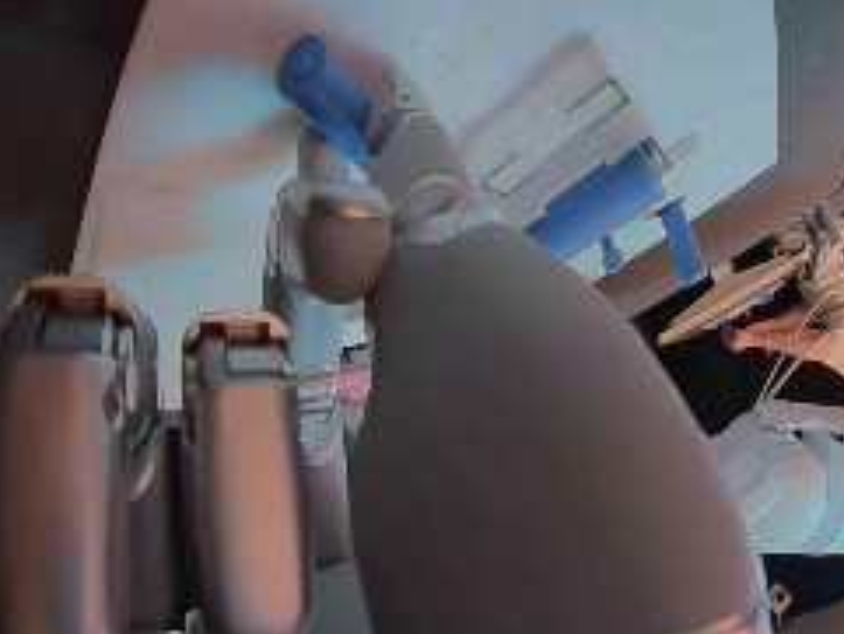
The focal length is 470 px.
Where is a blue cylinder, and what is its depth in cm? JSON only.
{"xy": [313, 75], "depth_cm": 10.4}
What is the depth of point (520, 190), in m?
0.175
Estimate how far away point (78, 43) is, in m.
0.081
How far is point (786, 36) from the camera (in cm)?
17.0
